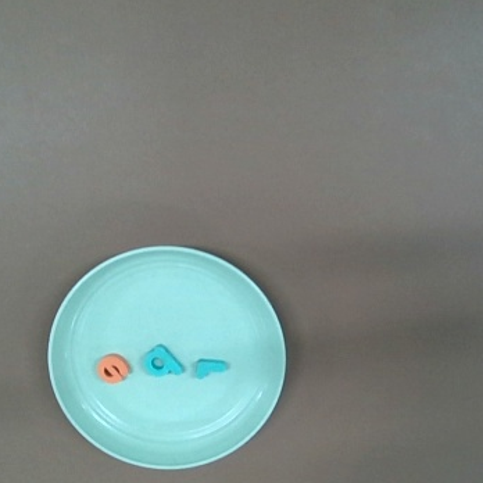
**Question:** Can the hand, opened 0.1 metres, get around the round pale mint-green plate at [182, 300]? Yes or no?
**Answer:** No

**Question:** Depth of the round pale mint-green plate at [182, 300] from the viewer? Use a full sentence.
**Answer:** From where the picture was taken, the round pale mint-green plate at [182, 300] is about 458 millimetres away.

